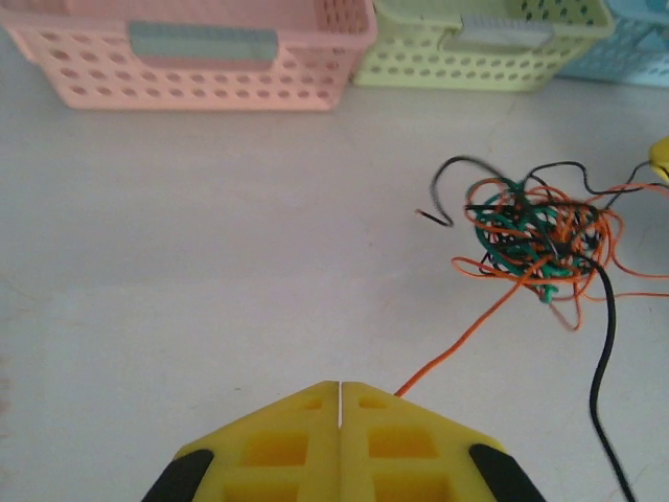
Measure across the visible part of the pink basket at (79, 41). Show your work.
Real span ≈ 19.6 cm
Edges: (24, 54), (362, 54)
Span in the image = 362 - 24 = 338 px
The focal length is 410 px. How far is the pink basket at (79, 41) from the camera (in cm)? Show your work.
Depth = focal length × real span / span in the image = 410 × 19.6 / 338 = 23.8 cm
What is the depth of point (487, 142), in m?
0.360
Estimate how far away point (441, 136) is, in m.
0.350
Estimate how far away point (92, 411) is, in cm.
22.3
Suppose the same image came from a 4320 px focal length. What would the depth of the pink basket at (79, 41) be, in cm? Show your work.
Depth = focal length × real span / span in the image = 4320 × 19.6 / 338 = 250.5 cm
